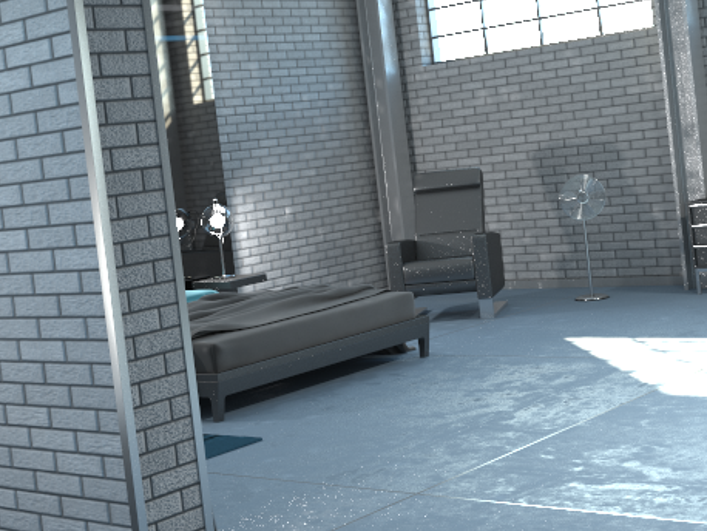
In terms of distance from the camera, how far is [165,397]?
4.23 m

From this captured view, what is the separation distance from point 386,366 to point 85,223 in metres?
4.56

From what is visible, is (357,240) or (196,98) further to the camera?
(357,240)

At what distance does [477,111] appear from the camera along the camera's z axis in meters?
11.8

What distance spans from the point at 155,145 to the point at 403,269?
610cm

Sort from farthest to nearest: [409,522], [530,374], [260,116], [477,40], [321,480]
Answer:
[477,40], [260,116], [530,374], [321,480], [409,522]

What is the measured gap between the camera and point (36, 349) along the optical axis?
433cm

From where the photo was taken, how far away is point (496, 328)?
9635 mm

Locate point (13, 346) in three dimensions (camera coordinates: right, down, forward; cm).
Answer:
(-111, 27, 441)

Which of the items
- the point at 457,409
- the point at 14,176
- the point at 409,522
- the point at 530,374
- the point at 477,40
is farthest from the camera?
the point at 477,40

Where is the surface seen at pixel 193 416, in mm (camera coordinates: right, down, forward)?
(-505, 475, 4312)

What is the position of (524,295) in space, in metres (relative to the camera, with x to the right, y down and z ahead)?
(1.38, 0.24, 11.31)

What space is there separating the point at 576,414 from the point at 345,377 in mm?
2036

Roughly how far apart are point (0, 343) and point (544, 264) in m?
7.72

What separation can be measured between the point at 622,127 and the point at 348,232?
254 centimetres

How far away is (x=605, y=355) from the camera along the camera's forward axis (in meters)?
8.04

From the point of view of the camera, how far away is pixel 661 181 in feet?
35.7

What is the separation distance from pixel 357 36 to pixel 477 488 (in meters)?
7.48

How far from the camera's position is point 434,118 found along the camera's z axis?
1213 cm

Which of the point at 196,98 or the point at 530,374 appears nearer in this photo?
the point at 530,374

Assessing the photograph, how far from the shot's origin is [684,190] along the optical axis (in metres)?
10.5

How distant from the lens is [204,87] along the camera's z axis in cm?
1051

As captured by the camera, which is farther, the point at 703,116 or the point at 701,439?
the point at 703,116
